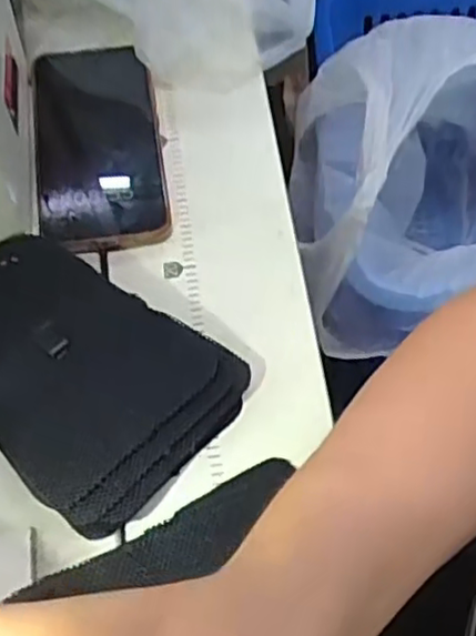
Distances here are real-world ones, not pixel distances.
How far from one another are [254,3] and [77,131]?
0.174 m

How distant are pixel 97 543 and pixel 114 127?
1.135 ft

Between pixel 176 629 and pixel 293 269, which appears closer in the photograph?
pixel 176 629

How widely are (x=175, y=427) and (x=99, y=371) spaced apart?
0.049 metres

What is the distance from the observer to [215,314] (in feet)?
1.382

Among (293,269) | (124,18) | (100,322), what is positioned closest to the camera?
(100,322)

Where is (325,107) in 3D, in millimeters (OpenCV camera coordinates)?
(77, -182, 650)

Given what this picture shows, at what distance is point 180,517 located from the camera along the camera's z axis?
1.153 feet

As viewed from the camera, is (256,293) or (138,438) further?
(256,293)

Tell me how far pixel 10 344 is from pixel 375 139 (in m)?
0.337

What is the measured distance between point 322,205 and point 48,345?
0.330 m

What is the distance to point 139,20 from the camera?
0.483m

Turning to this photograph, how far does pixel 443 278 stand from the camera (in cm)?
61.4

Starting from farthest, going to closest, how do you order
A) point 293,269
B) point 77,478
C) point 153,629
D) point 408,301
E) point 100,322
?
point 408,301 > point 293,269 > point 100,322 > point 77,478 > point 153,629

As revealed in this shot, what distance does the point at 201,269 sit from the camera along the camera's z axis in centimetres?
43.8

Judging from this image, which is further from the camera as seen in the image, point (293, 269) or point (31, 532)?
point (293, 269)

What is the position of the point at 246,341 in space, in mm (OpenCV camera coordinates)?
(6, 13, 415)

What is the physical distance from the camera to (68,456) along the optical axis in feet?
1.166

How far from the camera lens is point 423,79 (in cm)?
68.2

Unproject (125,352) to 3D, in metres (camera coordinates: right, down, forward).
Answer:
(-0.057, 0.018, 0.385)

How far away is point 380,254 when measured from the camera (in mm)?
659

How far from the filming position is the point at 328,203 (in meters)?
0.637

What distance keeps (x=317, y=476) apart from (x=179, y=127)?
12.59 inches
